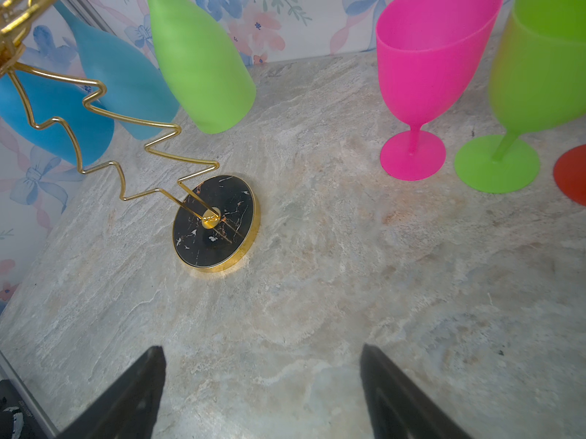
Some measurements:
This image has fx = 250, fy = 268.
> how much further does the gripper need to advance to be level with the pink cup at (x=433, y=35)
Give it in cm. Answer in JSON.
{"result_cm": 21.4}
> Looking at the image, is the pink cup at (x=433, y=35) situated on the gripper's left or right? Answer in JSON.
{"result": "right"}
